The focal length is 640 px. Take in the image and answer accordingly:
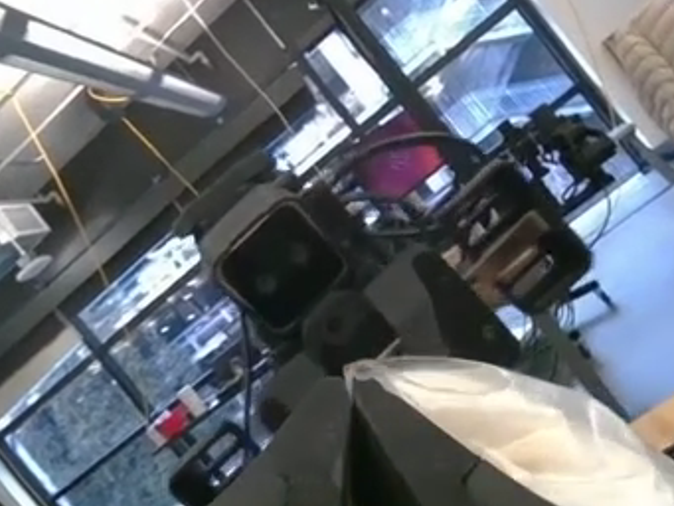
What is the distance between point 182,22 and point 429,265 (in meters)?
4.391

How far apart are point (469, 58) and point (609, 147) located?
9.283 ft

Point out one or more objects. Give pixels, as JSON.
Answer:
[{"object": "bag", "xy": [528, 435]}]

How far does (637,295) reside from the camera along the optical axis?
3191mm

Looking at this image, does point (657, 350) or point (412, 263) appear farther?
point (657, 350)

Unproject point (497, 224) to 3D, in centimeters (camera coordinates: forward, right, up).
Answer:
(25.3, 6.1, 1.1)

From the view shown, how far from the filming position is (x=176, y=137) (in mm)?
4509

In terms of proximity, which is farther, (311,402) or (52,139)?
(52,139)

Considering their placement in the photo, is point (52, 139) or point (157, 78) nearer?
point (157, 78)

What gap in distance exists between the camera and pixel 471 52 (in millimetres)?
4289

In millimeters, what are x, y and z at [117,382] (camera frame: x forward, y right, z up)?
(4677, -1658, -976)

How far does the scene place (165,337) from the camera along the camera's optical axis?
4.602 metres

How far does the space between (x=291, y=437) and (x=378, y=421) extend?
1.3 centimetres

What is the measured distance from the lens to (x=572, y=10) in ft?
13.498

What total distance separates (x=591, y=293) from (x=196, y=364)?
2677mm

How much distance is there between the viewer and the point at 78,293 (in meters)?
4.687

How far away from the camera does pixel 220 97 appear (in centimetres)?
439.2

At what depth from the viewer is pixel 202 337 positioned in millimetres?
4557
